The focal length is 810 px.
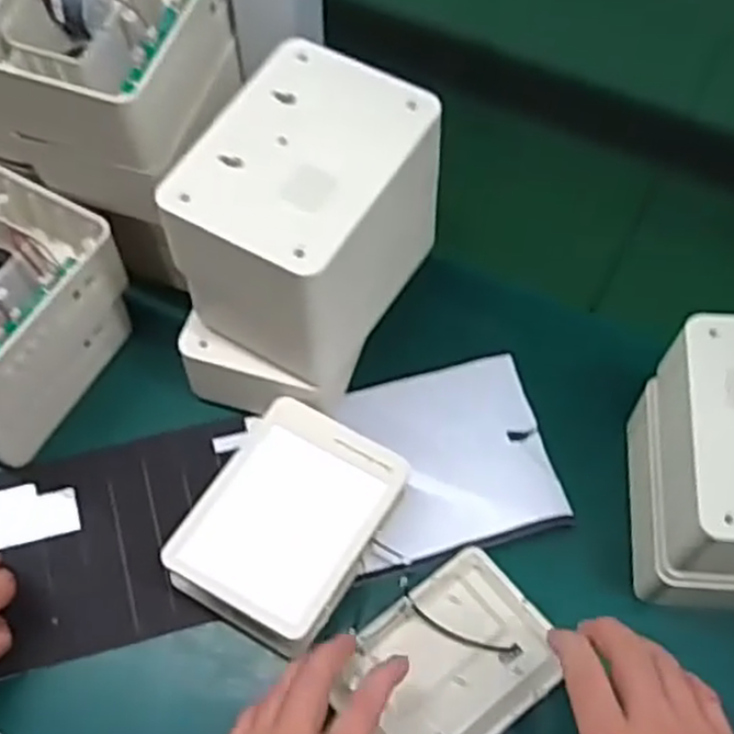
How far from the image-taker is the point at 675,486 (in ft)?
1.496

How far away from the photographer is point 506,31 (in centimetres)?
95.0

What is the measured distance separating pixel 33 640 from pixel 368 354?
291 mm

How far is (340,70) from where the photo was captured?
19.70 inches

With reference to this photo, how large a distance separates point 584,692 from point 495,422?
22.9cm

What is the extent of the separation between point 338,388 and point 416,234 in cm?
10.9

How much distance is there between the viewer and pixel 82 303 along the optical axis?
1.766ft

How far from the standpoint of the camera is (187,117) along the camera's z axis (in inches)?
20.21

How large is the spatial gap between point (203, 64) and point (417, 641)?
358 millimetres

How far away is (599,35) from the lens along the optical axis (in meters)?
0.899

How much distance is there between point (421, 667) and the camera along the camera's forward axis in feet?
1.518

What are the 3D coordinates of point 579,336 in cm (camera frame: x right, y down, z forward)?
(15.9, -1.6, 62.6)

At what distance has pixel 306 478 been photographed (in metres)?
0.500

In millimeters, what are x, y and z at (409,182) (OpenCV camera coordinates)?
(24, -93, 479)

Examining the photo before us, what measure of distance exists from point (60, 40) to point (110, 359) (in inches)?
7.56

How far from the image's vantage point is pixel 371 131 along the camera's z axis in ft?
1.549

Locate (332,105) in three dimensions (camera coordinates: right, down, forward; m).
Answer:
(-0.018, -0.133, 0.483)

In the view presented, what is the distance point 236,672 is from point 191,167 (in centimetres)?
28.7
